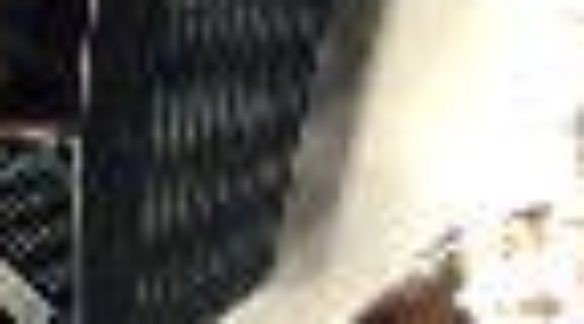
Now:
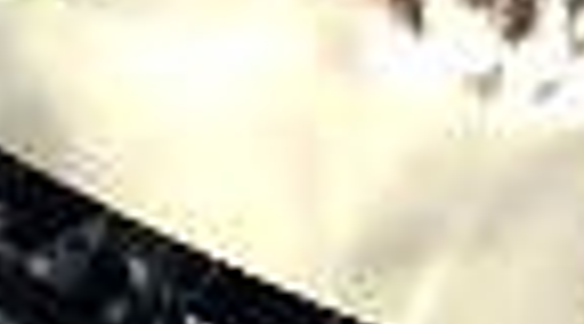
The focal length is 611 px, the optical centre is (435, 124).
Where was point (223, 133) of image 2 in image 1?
out of view
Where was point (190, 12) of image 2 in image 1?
out of view
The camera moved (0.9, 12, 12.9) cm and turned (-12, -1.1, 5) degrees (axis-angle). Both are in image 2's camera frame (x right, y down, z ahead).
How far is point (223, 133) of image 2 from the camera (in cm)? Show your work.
Match in image 1: out of view, so can't triangulate
Estimated depth ≈ 26.8 cm
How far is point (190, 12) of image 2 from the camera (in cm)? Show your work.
Match in image 1: out of view, so can't triangulate
Estimated depth ≈ 25.1 cm
